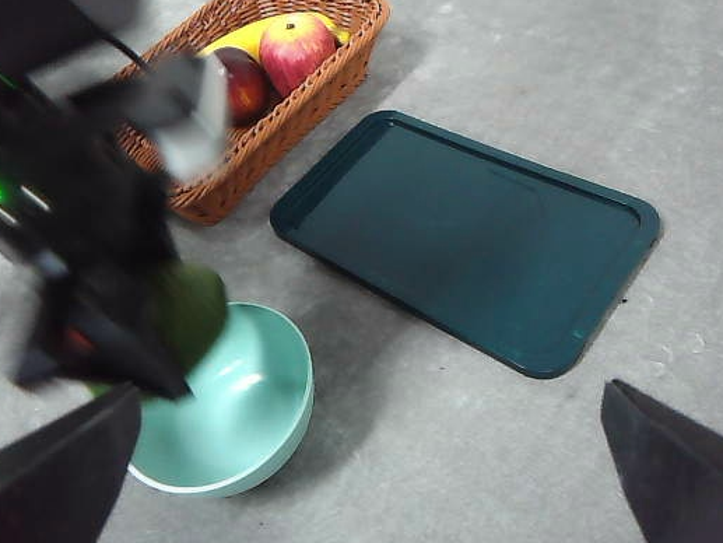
Compared with the fingertips, the avocado sits off to the side by 9.0 centimeters left.
Compared with the fingertips, the dark flat tray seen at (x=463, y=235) sits off to the side by 6.9 centimeters right.
Compared with the fingertips, the bowl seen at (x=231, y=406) sits off to the side by 9.1 centimeters left.
The approach-axis offset between the TCP and the dark flat tray is 33.8 centimeters.
The avocado lies ahead of the gripper tips, along the gripper axis, by 17.0 centimeters.
The forward distance from the fingertips along the gripper's axis to the bowl is 24.4 centimeters.
